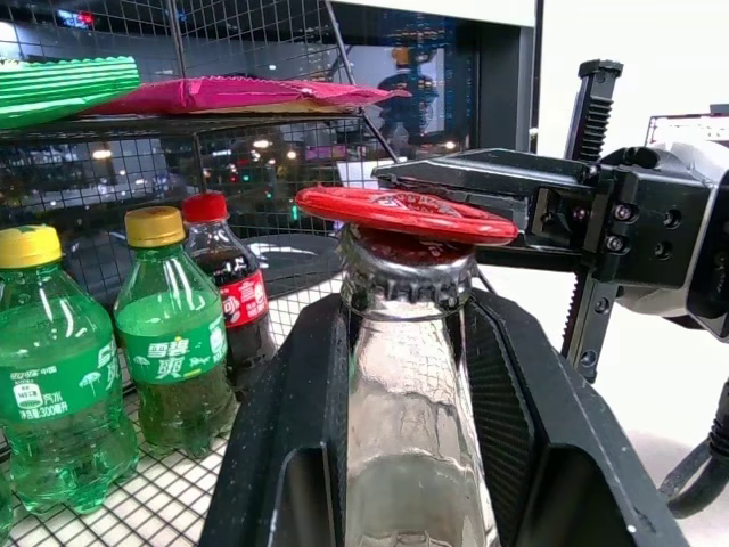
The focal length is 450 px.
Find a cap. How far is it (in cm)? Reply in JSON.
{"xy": [26, 245], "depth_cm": 21.5}
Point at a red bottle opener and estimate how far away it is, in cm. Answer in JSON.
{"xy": [385, 213], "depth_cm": 8.6}
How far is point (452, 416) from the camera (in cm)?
10.2
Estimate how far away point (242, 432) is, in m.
0.068
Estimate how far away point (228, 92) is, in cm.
17.5
